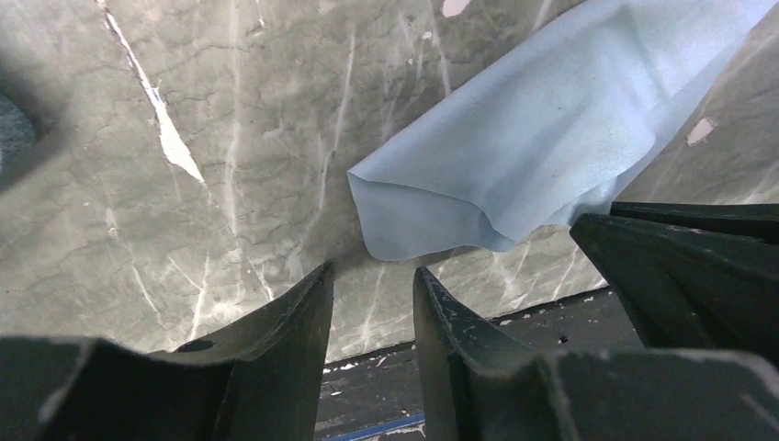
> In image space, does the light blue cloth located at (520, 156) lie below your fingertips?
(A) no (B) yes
A
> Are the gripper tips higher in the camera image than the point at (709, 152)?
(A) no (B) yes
A
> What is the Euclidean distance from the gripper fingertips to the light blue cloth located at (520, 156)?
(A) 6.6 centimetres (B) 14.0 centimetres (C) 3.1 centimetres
A
